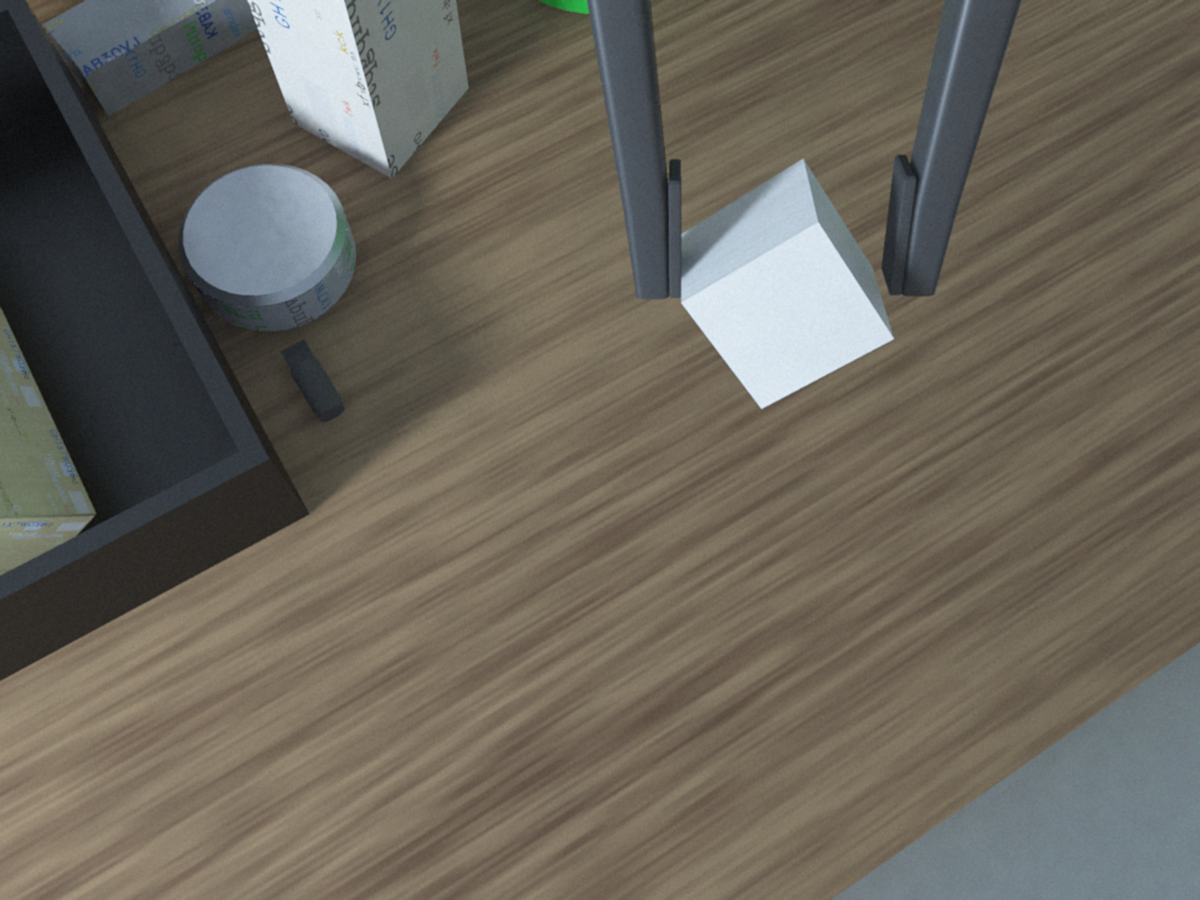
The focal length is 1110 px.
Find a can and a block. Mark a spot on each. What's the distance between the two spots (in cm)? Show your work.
Can: at (268, 247), depth ≈ 55.8 cm
Block: at (782, 286), depth ≈ 20.5 cm
Difference across the image ≈ 21.3 cm
Depth difference = 55.8 - 20.5 = 35.3 cm
Distance = √(difference across the image² + depth difference²) = √(21.3² + 35.3²) = 41.2 cm
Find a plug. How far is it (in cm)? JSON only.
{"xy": [313, 382], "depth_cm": 55.5}
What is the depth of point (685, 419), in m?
0.564
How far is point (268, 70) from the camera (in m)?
0.642
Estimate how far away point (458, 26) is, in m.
0.592
